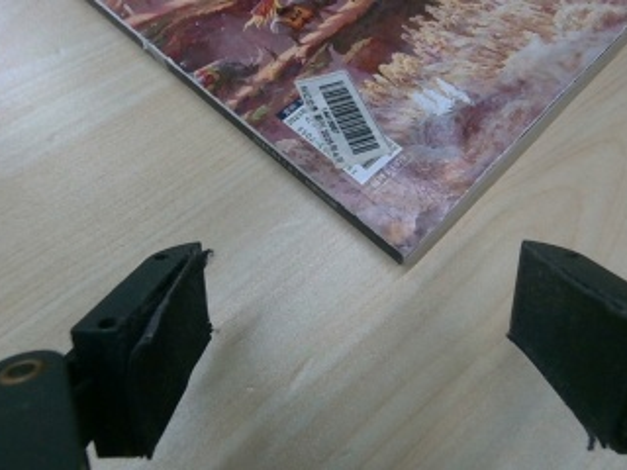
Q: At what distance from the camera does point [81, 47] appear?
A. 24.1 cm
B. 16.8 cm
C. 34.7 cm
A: B
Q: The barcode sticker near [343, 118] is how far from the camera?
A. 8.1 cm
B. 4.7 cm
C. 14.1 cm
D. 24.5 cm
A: C
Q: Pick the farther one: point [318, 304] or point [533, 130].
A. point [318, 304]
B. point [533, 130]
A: B
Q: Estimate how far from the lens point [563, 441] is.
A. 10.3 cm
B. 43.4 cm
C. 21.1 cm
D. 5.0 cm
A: A
